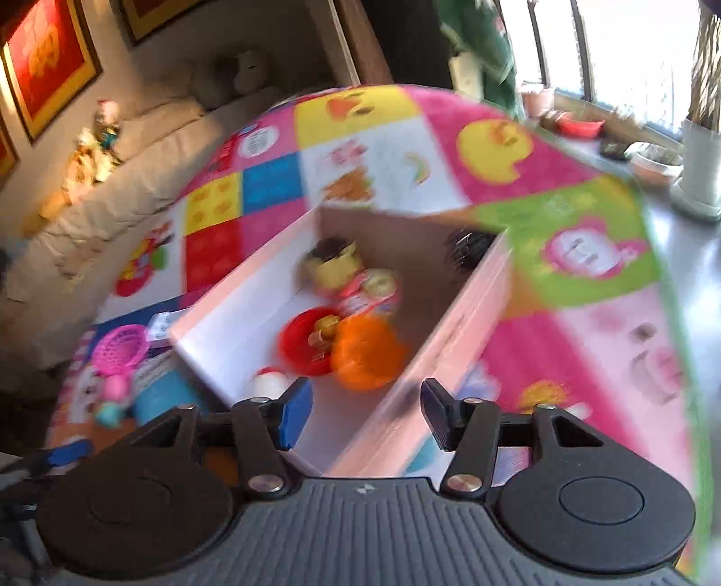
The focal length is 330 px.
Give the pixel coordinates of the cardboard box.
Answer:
[239, 325]

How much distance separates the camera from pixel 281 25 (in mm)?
951

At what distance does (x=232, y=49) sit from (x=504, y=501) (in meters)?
1.523

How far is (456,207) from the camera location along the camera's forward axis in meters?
0.397

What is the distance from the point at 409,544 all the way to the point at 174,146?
1.424 metres

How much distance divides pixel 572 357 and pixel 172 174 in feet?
4.625

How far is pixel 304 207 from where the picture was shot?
1.450ft

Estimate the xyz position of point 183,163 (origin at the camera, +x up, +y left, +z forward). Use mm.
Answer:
(555, 708, 1098)

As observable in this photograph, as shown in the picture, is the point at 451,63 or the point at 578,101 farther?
the point at 578,101

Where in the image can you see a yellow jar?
[334, 266]

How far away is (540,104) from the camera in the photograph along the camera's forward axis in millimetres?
1996

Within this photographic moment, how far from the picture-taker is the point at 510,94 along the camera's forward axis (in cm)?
118.0

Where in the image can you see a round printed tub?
(374, 289)

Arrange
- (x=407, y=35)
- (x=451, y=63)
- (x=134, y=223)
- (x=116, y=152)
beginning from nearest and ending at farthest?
1. (x=407, y=35)
2. (x=451, y=63)
3. (x=116, y=152)
4. (x=134, y=223)

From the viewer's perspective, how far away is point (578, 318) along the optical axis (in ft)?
0.783

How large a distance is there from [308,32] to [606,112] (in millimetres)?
2015

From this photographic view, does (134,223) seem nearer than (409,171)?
No

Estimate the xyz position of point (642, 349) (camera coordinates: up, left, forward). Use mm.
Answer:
(-36, -227, 203)

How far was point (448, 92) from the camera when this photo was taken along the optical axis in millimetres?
507

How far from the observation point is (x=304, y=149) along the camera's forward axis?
18.88 inches

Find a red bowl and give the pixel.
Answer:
(298, 347)
